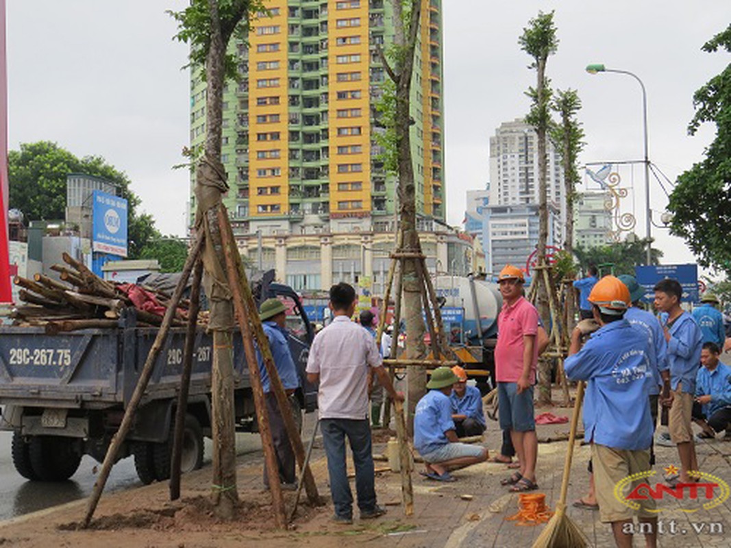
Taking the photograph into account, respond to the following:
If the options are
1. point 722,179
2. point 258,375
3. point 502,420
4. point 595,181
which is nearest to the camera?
point 258,375

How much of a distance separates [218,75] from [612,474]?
4709 mm

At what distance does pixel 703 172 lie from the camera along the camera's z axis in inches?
890

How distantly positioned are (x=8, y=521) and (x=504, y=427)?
453cm

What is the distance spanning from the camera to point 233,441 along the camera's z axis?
740 cm

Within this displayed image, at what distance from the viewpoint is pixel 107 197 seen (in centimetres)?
5112

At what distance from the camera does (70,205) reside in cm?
5456

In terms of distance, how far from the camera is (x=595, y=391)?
18.2 feet

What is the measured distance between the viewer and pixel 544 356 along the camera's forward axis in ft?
52.3

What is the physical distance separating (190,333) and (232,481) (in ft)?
4.33

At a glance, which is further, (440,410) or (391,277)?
(391,277)

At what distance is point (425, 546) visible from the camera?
6.18 metres

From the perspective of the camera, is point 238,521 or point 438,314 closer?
point 238,521

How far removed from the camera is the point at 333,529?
677 centimetres

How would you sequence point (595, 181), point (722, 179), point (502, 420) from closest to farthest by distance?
point (502, 420)
point (722, 179)
point (595, 181)

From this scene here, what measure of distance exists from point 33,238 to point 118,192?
1291cm

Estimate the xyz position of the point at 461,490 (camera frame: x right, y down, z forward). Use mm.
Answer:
(884, 1992, 8242)

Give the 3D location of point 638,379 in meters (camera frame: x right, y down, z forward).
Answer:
(1.65, 0.64, 5.42)

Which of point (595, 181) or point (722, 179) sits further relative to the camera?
point (595, 181)

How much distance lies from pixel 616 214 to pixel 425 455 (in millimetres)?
71865

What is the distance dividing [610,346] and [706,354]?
610cm

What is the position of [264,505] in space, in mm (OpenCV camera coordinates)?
(-867, 1983, 7645)

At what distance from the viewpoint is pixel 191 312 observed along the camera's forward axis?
766 cm
